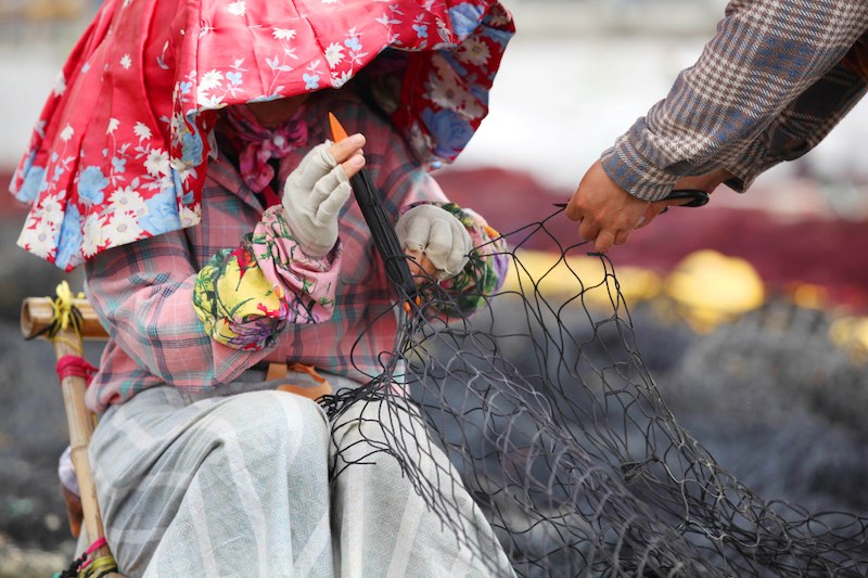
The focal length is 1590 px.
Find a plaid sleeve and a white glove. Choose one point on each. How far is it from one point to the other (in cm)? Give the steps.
Plaid sleeve: pixel (160, 313), depth ≈ 203.2 cm
White glove: pixel (316, 201), depth ≈ 195.4 cm
Offset in the image plane ≈ 24.9 cm
Depth offset = 203.2 - 195.4 = 7.8 cm
Straight-line distance = √(offset in the image plane² + depth offset²) = √(24.9² + 7.8²) = 26.1 cm
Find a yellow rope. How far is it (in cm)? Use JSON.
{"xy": [66, 308], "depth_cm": 240.9}
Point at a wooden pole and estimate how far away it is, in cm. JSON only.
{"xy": [73, 401], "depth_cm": 235.1}
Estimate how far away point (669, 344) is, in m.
3.605
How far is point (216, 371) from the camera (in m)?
2.021
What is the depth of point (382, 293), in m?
2.276
